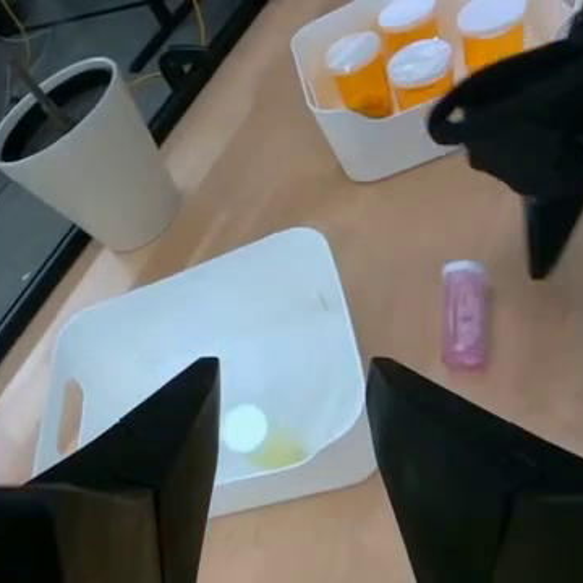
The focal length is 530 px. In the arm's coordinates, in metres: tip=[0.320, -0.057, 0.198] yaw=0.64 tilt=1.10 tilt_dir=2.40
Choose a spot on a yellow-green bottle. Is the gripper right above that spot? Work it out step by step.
Yellow-green bottle: pixel (251, 438)
Spot straight below the gripper: below the image
Gap right in the image ≈ -0.060 m
Gap up in the image ≈ 0.065 m
Image right, in the arm's axes = (cos(yaw), sin(yaw)) = (cos(0.64), sin(0.64)) = (0.802, 0.597)
Image up, in the arm's axes = (-sin(yaw), cos(yaw)) = (-0.597, 0.802)
Move = gap right × image right + gap up × image up = -0.060 × (0.802, 0.597) + 0.065 × (-0.597, 0.802) = (-0.087, 0.016) m
New position = tip + move = (0.320, -0.057) + (-0.087, 0.016) = (0.233, -0.041) m
Length of the move = √((-0.087)² + 0.016²) = 0.088 m
Lined up (within 0.02 m)? 0.088 ≥ 0.02, so no
